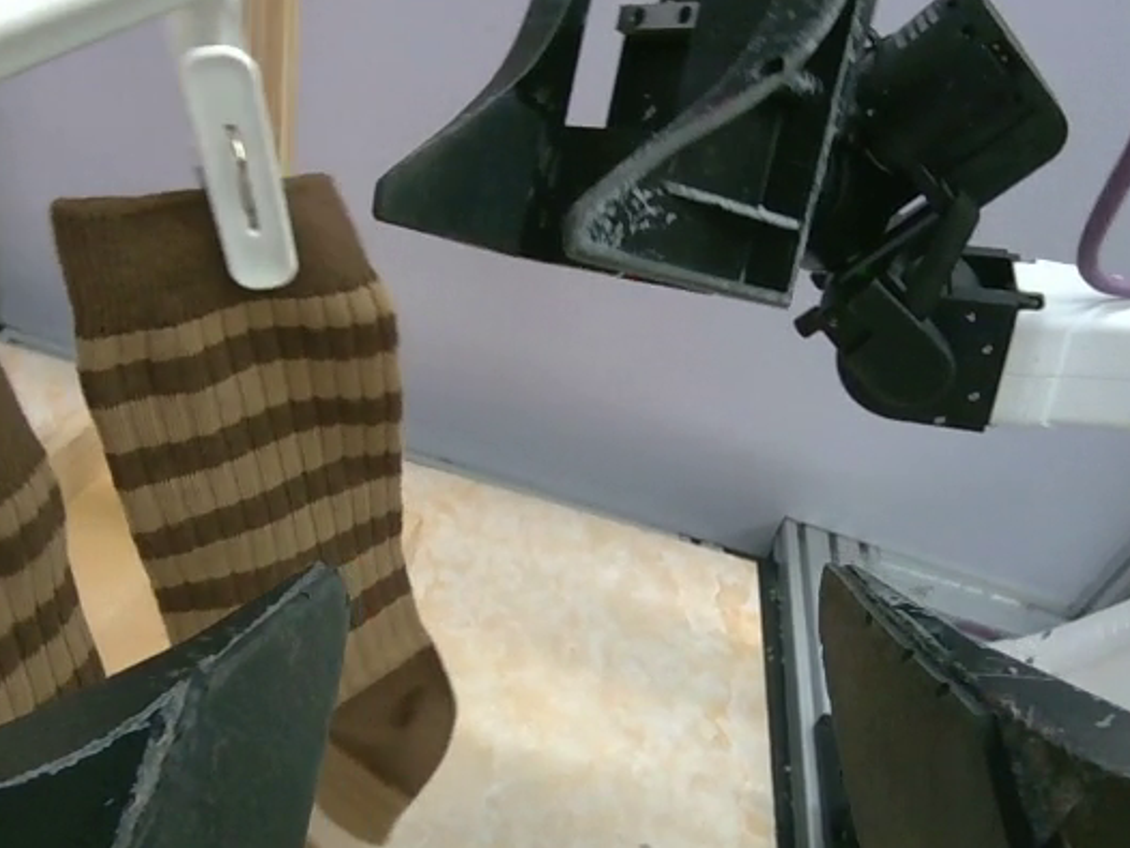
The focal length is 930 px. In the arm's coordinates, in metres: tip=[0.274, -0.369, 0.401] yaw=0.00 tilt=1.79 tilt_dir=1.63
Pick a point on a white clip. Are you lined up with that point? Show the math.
White clip: at (220, 74)
Spot straight below the gripper: below the image
Offset right in the image: about -0.082 m
Offset up in the image: about 0.080 m
Image right, in the arm's axes = (cos(yaw), sin(yaw)) = (cos(0.00), sin(0.00)) = (1.000, 0.000)
Image up, in the arm's axes = (-sin(yaw), cos(yaw)) = (0.000, 1.000)
Move = offset right * image right + offset up * image up = -0.082 * (1.000, 0.000) + 0.080 * (0.000, 1.000) = (-0.082, 0.080) m
New position = tip + move = (0.274, -0.369) + (-0.082, 0.080) = (0.192, -0.289) m
Distance to move = sqrt((-0.082)^2 + 0.080^2) = 0.115 m
Lined up (within 0.02 m)? 0.115 >= 0.02, so no
